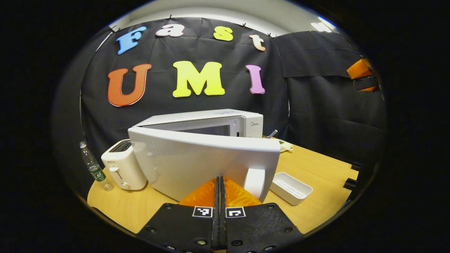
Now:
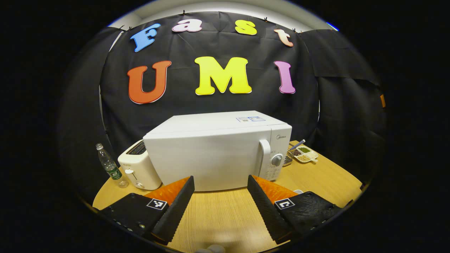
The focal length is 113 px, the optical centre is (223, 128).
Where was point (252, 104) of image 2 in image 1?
[225, 104]
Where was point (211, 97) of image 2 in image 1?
[187, 98]
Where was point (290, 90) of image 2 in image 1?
[260, 90]
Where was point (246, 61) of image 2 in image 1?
[220, 65]
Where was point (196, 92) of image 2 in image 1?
[174, 95]
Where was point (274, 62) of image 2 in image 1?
[246, 66]
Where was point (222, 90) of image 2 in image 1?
[197, 92]
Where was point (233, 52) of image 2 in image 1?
[209, 57]
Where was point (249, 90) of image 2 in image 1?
[223, 92]
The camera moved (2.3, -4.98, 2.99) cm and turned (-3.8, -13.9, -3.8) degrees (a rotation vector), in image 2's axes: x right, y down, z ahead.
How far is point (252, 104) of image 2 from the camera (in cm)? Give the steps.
Match in image 1: (225, 104)
Lens distortion: too large to triangulate
Depth by eye ≈ 67.0 cm
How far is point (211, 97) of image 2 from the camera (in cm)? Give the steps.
Match in image 1: (187, 98)
Lens distortion: too large to triangulate
Depth by eye ≈ 62.0 cm
